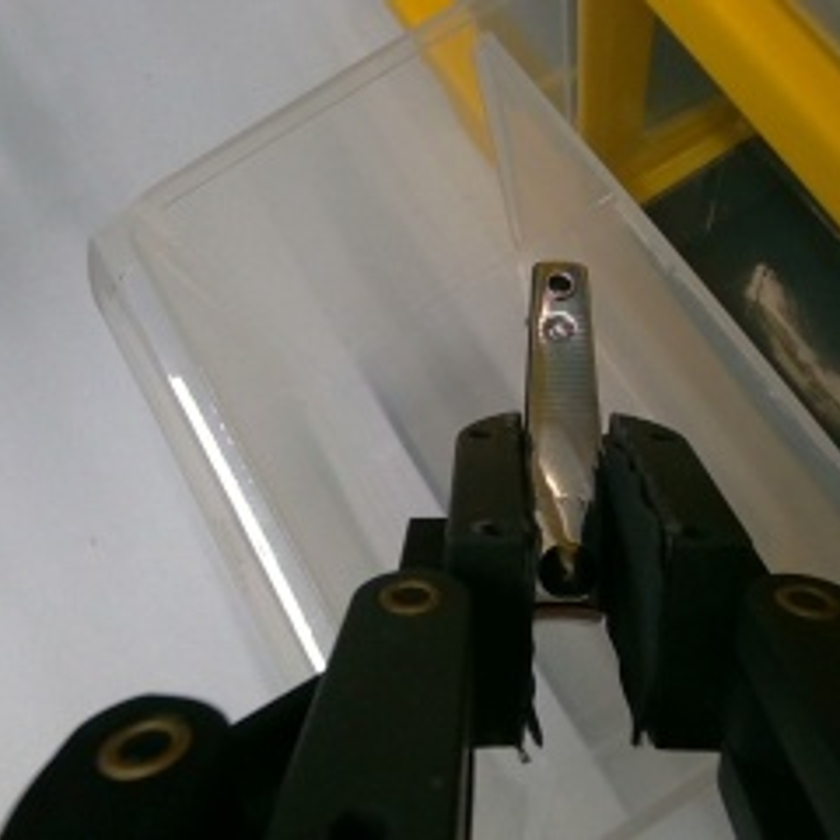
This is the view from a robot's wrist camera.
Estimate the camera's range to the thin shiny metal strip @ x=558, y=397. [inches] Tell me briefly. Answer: The camera is separated from the thin shiny metal strip @ x=558, y=397 by 3.7 inches.
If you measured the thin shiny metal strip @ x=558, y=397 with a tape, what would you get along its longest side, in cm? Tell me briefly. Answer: The estimate for the length of the thin shiny metal strip @ x=558, y=397 is 4.0 centimetres.
